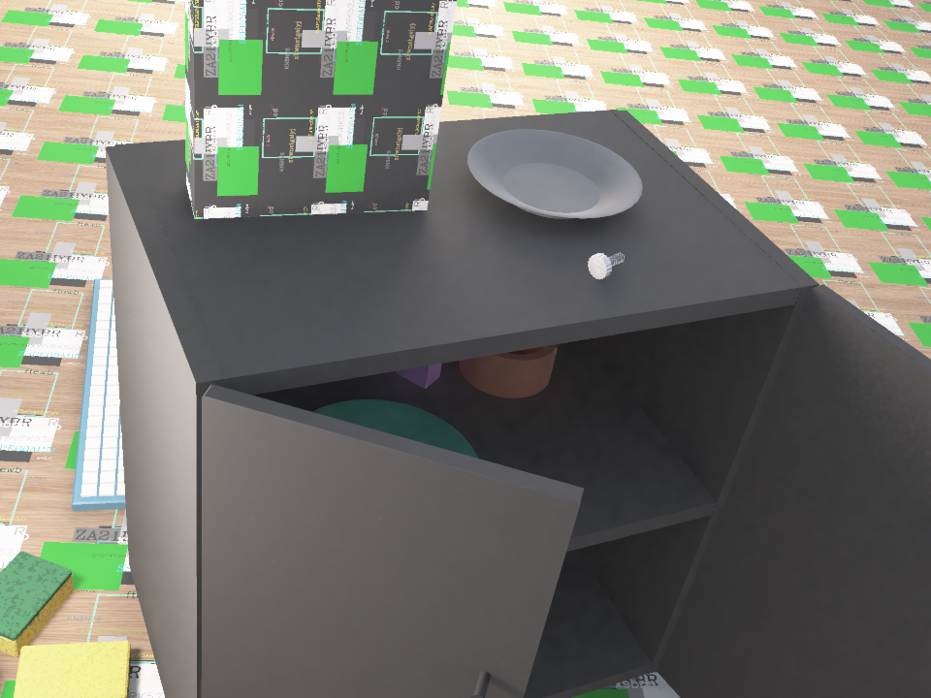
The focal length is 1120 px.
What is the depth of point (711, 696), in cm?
111.3
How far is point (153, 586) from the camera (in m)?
1.025
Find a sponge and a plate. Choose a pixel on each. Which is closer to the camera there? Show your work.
Sponge: pixel (29, 598), depth ≈ 110.2 cm
Plate: pixel (555, 174), depth ≈ 95.7 cm
Depths: 95.7 < 110.2
Closer: plate
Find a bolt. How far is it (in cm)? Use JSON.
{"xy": [603, 265], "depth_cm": 83.1}
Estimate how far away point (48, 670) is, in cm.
105.0
